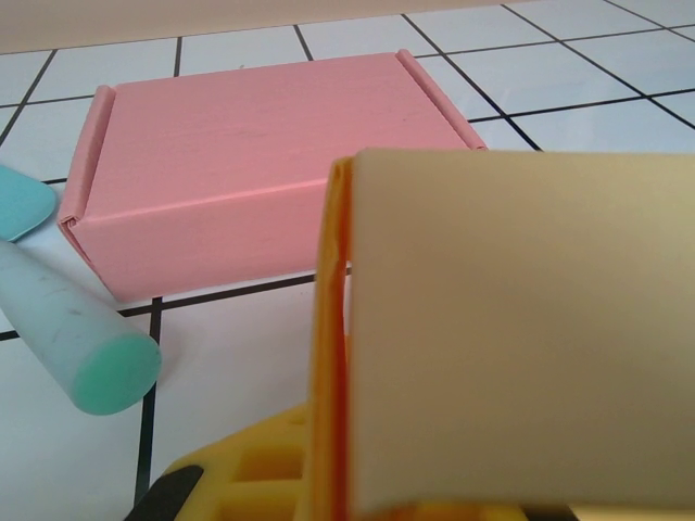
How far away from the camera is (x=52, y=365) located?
118 millimetres

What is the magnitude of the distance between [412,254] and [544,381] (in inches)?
0.97

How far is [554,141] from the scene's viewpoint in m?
0.241

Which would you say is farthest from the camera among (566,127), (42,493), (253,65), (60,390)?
(253,65)

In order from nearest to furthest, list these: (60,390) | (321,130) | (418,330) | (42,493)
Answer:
(418,330) → (42,493) → (60,390) → (321,130)

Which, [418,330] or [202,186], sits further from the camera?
[202,186]

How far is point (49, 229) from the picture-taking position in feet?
0.645

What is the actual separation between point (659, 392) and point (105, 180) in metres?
0.168

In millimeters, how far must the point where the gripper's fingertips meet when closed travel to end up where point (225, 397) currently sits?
62

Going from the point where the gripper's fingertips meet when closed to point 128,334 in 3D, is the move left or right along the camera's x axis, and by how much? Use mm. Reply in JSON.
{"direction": "left", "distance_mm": 63}

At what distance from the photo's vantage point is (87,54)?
343 mm

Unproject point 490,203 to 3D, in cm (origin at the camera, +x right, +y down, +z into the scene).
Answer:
(2.4, -1.0, 7.1)

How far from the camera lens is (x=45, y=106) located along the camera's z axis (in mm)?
283

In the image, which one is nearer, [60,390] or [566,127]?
[60,390]

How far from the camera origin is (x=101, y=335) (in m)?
0.118

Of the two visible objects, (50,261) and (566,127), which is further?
(566,127)

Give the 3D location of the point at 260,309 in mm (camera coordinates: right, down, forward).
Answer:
(-33, 18, 164)

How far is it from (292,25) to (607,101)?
261mm

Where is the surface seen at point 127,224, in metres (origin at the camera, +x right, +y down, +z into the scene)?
(-0.073, -0.013, 0.144)

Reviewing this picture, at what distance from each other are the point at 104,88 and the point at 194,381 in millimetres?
148

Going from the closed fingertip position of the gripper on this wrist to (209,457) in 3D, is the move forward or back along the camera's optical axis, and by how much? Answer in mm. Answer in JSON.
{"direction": "back", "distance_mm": 28}

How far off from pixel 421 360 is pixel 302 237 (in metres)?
0.114

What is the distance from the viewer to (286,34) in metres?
0.363

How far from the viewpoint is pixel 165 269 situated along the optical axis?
6.33 inches

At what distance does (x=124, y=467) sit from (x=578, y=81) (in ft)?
1.101

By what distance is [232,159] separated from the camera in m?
0.162

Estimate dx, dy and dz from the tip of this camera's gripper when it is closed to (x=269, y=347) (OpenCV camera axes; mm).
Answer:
(-28, -4, 59)
